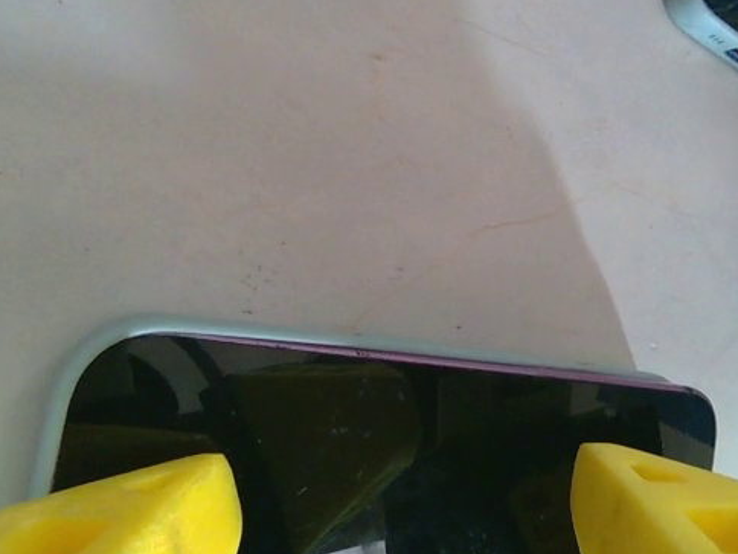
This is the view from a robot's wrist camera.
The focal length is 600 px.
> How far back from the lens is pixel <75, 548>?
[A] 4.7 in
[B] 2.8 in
[B]
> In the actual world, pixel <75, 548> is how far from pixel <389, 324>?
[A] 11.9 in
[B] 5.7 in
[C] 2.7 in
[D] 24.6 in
[C]
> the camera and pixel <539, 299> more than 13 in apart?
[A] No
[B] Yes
[A]
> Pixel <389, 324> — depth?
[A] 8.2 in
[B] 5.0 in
[B]
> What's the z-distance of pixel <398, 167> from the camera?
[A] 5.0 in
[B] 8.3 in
[A]
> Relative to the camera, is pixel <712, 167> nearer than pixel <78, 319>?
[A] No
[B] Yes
[A]
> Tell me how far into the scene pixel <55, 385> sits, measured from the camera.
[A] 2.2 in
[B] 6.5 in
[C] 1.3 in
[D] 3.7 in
[D]
